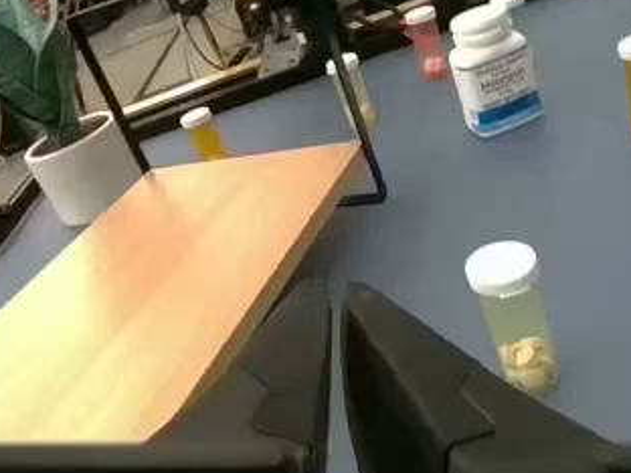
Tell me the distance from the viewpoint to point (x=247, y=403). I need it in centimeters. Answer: The camera is 6.6 centimeters from point (x=247, y=403).
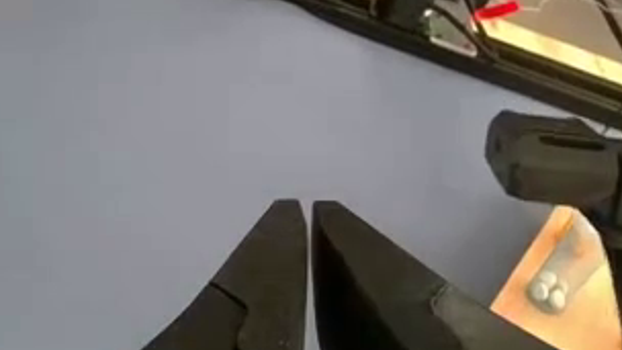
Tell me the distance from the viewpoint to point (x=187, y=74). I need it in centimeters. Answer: The camera is 52.6 centimeters from point (x=187, y=74).
